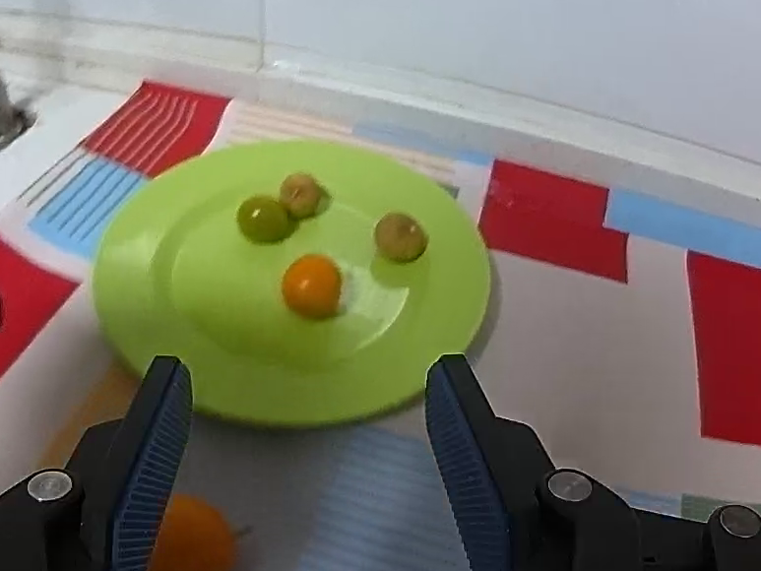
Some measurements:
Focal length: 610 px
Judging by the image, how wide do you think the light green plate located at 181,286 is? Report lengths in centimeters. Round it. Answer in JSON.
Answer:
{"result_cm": 21}
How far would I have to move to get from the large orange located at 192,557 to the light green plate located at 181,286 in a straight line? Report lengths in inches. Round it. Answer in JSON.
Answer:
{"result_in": 6}
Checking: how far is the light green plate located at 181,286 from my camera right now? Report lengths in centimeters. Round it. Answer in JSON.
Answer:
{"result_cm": 33}
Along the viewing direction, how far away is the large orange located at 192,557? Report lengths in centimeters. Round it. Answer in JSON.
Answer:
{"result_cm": 19}
